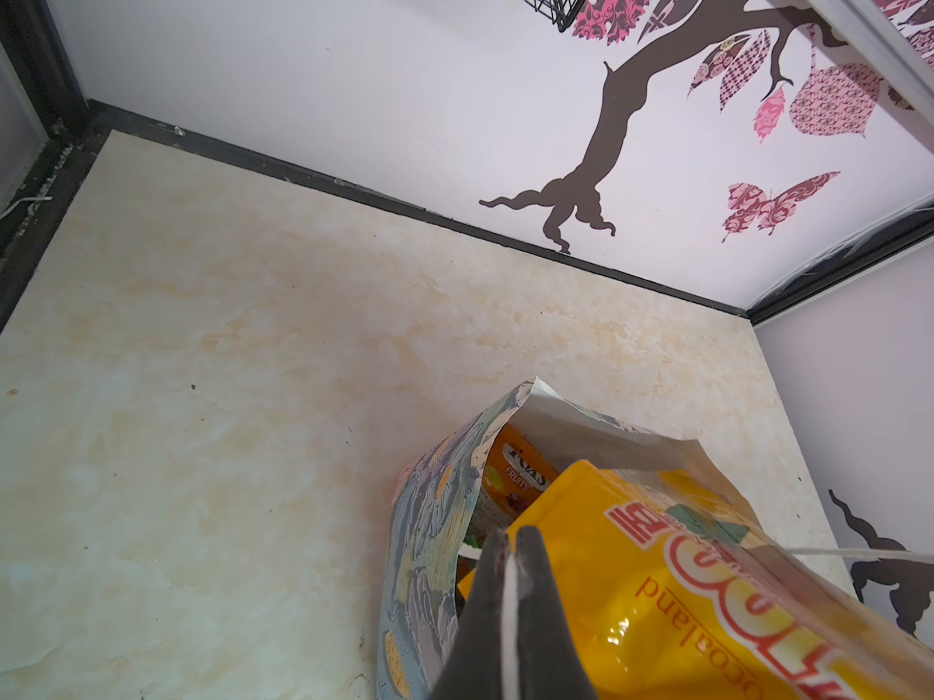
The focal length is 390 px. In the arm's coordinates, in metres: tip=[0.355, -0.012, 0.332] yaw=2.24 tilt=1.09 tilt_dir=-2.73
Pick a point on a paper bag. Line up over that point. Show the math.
Paper bag: at (427, 546)
Where the gripper would land: (339, 589)
Offset right in the image ~ 0.006 m
Offset up in the image ~ 0.011 m
Image right, in the arm's axes = (cos(yaw), sin(yaw)) = (cos(2.24), sin(2.24)) = (-0.620, 0.784)
Image up, in the arm's axes = (-sin(yaw), cos(yaw)) = (-0.784, -0.620)
Move = offset right * image right + offset up * image up = 0.006 * (-0.620, 0.784) + 0.011 * (-0.784, -0.620) = (-0.012, -0.002) m
New position = tip + move = (0.355, -0.012) + (-0.012, -0.002) = (0.343, -0.014) m
Length of the move = sqrt((-0.012)**2 + (-0.002)**2) = 0.012 m
Lined up before moving (within 0.02 m)? 0.012 < 0.02, so yes
